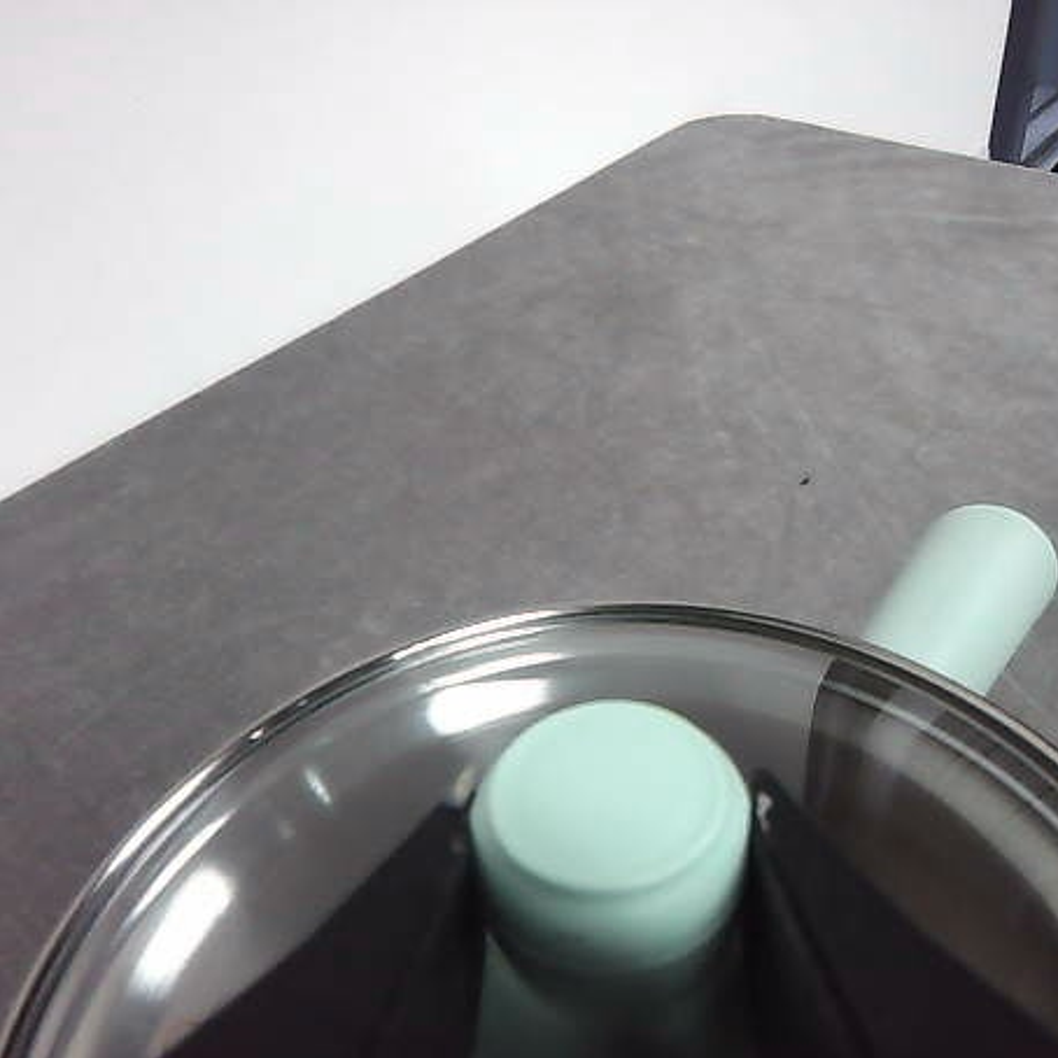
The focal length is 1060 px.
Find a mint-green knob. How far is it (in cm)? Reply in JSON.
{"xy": [611, 814], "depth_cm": 11.0}
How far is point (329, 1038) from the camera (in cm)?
7.4
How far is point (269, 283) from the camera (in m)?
0.544
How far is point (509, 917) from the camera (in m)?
0.101
